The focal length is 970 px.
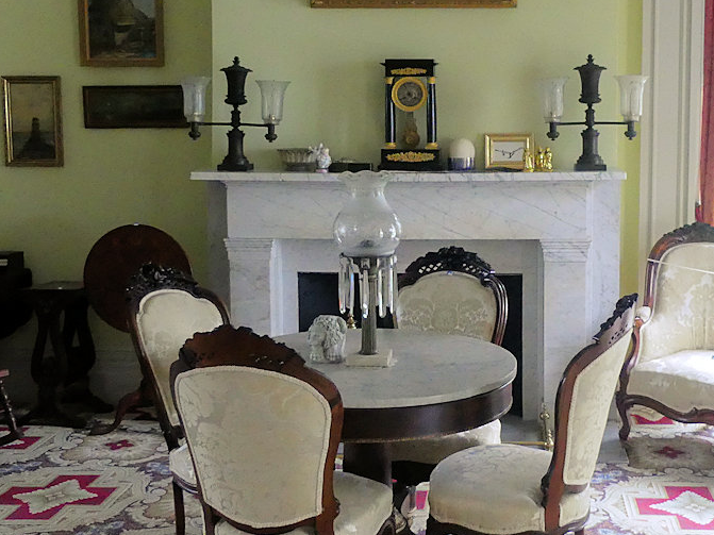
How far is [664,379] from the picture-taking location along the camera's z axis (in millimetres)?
4740

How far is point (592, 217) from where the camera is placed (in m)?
5.30

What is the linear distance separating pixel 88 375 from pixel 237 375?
369 centimetres

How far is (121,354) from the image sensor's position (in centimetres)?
604

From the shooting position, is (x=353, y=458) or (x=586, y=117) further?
(x=586, y=117)

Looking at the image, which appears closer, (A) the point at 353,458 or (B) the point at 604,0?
(A) the point at 353,458

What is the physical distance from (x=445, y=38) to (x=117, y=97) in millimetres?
1998

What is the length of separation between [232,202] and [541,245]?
5.62ft

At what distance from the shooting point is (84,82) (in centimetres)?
591

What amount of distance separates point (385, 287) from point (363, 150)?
7.11 feet

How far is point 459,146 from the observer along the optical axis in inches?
203

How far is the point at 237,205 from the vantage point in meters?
5.41

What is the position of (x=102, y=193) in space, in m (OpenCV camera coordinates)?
(-1.52, -0.45, 5.98)

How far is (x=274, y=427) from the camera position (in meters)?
2.62

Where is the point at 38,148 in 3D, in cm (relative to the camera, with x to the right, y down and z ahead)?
(-189, -71, 598)

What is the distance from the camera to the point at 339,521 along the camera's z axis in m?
2.86

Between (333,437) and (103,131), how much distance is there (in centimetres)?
380

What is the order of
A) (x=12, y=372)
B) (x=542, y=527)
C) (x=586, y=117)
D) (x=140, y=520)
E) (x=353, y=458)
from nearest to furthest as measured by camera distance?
(x=542, y=527), (x=353, y=458), (x=140, y=520), (x=586, y=117), (x=12, y=372)

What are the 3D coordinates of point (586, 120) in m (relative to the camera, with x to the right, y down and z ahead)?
(1.21, -0.78, 5.06)

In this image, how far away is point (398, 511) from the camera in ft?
11.2

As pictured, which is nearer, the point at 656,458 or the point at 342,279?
the point at 342,279

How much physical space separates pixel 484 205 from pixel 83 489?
96.5 inches

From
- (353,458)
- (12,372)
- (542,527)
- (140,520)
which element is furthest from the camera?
(12,372)
